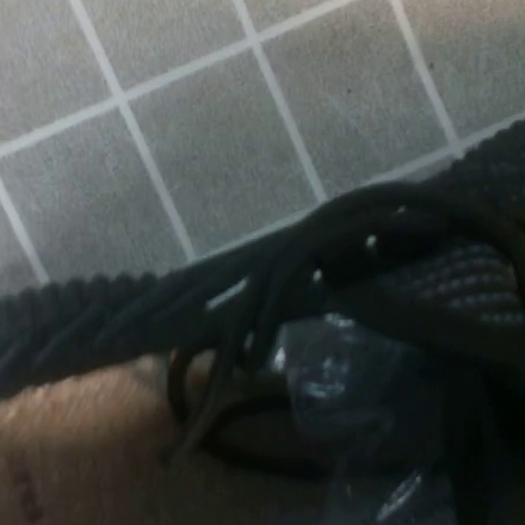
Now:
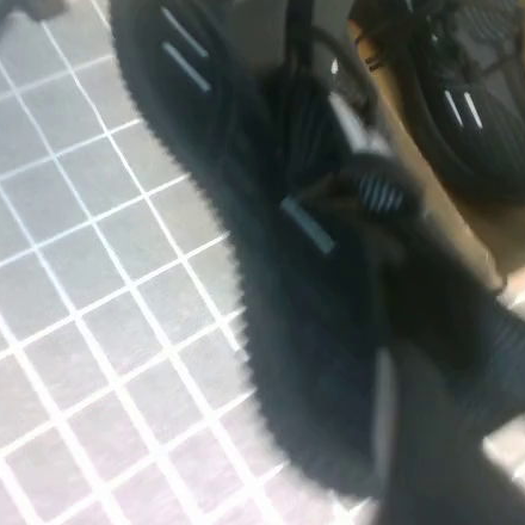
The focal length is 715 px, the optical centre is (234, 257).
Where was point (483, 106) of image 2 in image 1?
out of view
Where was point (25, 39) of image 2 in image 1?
out of view
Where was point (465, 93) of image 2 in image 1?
out of view
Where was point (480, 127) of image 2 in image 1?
out of view
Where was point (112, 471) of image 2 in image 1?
out of view
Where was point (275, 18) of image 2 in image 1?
moved
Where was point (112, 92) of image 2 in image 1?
out of view
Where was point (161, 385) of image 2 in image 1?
out of view
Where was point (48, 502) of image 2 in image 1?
out of view
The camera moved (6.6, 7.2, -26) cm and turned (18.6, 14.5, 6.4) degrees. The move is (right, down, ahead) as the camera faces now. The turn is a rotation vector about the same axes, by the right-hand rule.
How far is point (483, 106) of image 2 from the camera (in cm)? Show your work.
Same point in image 1: out of view, so can't triangulate
Depth by eye: about 48.8 cm
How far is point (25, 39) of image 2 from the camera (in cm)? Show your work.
Same point in image 1: out of view, so can't triangulate
Depth by eye: about 46.7 cm
